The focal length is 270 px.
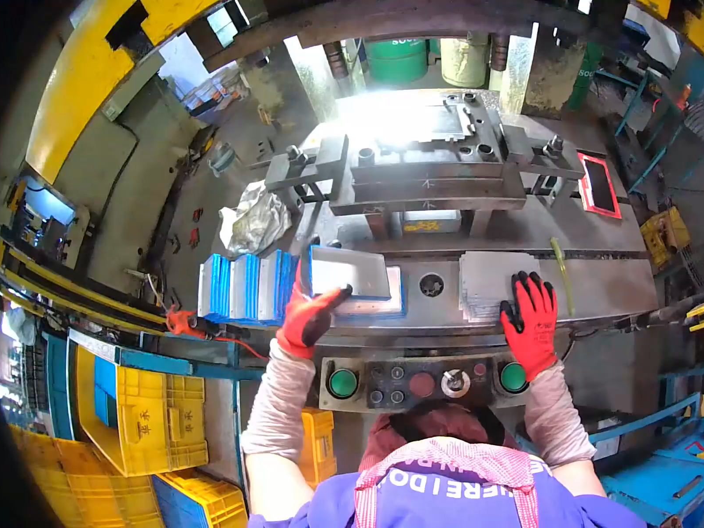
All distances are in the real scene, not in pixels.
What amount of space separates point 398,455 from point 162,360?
0.589 m

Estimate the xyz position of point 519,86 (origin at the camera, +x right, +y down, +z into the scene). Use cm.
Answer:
(46.0, -53.2, 54.6)

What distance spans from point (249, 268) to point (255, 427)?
302 mm

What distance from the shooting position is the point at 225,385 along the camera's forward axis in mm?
727

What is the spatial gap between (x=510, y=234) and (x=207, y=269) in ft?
2.180

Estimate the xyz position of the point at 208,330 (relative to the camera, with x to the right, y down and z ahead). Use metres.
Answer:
(-0.385, 0.168, 0.630)

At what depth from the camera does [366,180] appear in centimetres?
40.7

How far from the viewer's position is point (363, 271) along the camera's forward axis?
1.405 ft

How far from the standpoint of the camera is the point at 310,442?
0.890 meters

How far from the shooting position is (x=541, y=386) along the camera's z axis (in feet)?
0.997

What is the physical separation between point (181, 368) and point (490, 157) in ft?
2.505

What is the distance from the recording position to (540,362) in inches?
12.77

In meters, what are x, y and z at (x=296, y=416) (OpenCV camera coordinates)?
(-0.092, 0.231, 0.362)

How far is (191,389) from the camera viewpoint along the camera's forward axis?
675 millimetres

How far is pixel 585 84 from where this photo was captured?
1553mm

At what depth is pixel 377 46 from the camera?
5.798 ft

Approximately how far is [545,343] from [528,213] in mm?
301

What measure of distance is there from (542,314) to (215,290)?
60.5 centimetres
